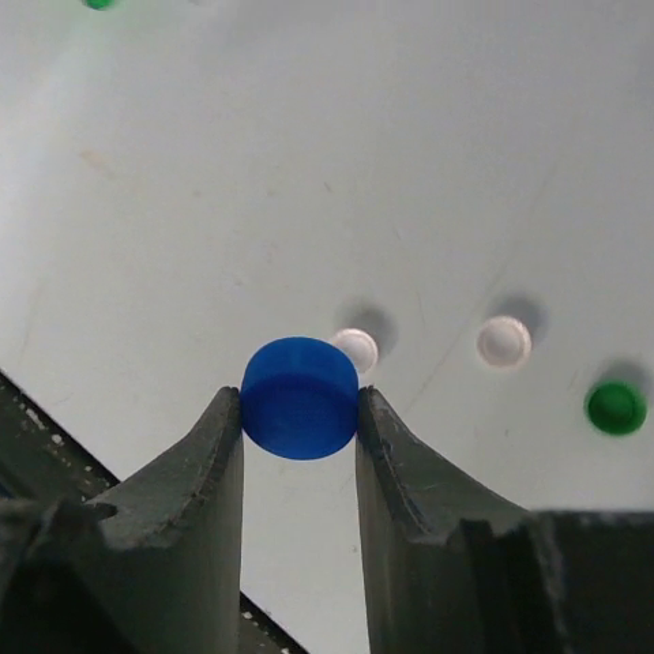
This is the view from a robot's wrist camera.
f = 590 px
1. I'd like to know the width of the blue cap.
1.0 in
